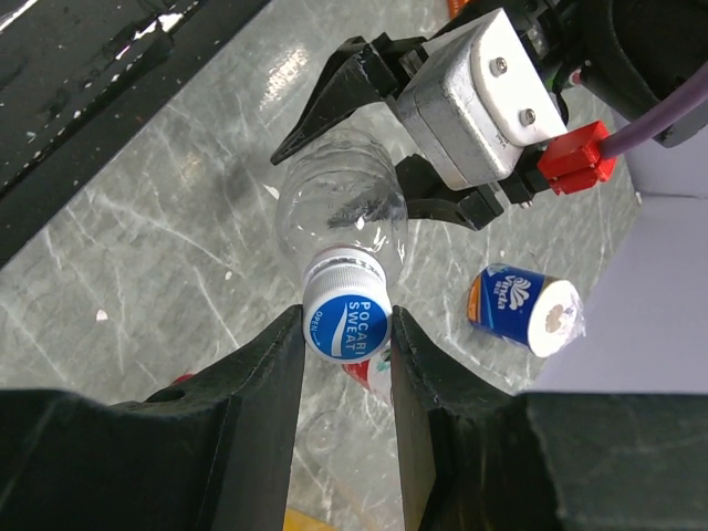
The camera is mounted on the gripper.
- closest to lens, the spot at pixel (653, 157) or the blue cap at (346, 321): The blue cap at (346, 321).
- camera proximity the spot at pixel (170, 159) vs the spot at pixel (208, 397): The spot at pixel (208, 397).
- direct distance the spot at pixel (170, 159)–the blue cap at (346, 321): 28.4cm.
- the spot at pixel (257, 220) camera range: 40.6cm.
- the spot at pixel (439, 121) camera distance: 13.9cm.
